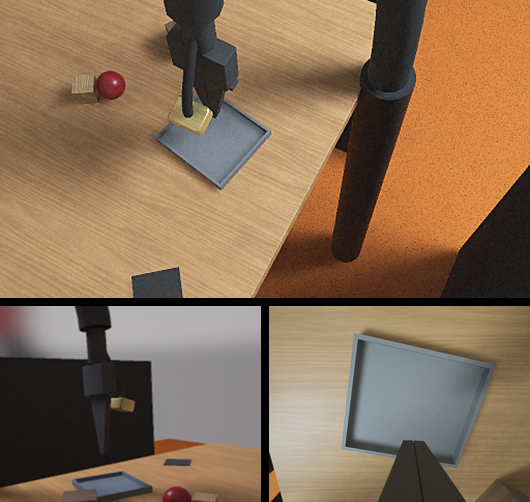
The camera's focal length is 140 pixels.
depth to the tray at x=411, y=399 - 15.8 cm.
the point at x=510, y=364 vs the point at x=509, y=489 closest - The point at x=510, y=364.
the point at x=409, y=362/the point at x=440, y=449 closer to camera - The point at x=409, y=362.
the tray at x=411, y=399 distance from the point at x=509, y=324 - 12.2 cm.
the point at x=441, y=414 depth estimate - 16.3 cm.
